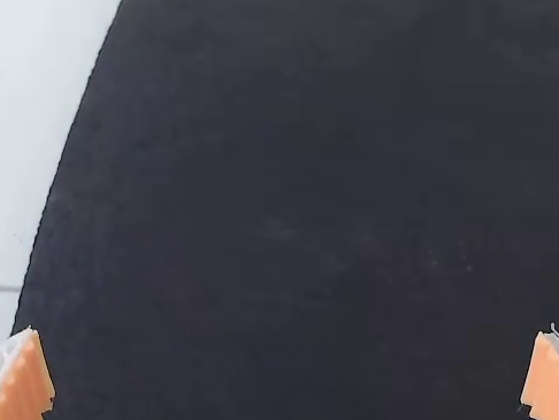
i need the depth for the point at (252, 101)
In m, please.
Close to 0.532 m.
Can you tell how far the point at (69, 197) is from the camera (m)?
The depth is 0.466 m.
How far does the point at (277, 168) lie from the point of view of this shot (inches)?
I'd estimate 19.1 in.
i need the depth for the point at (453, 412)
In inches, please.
14.4 in, roughly.
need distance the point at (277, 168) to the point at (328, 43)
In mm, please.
Approximately 170 mm.
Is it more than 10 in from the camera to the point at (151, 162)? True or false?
true
